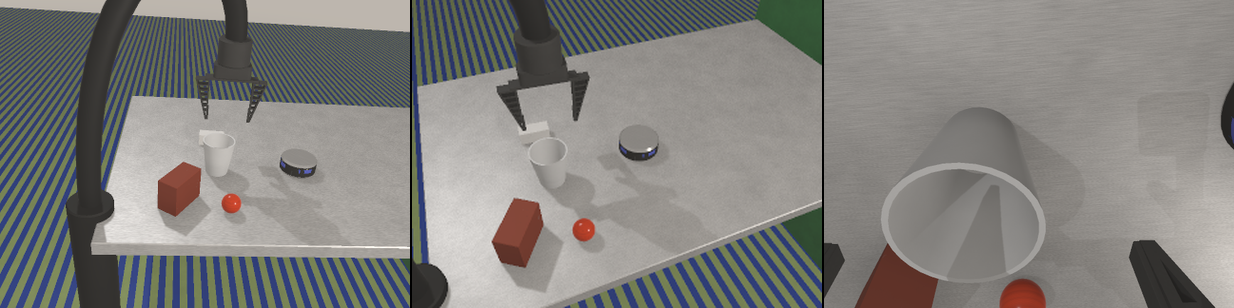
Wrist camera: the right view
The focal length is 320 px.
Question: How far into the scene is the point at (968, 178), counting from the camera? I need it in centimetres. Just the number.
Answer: 21.3

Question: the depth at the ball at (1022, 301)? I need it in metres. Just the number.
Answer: 0.255

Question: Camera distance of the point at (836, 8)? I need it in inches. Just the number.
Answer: 6.5

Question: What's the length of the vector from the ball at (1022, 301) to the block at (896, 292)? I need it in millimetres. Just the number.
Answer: 97

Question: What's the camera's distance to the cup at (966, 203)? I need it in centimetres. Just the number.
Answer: 19.7

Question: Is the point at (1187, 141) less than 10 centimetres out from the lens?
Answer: No

